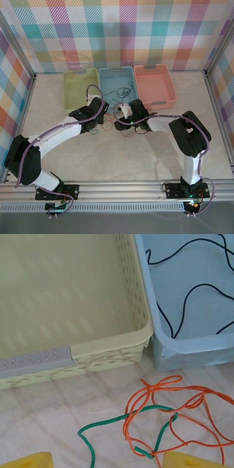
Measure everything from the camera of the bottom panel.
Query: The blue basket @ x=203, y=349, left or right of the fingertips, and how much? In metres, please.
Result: It's 0.064m to the right.
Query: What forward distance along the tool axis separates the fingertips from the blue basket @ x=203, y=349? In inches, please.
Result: 3.0in or so.
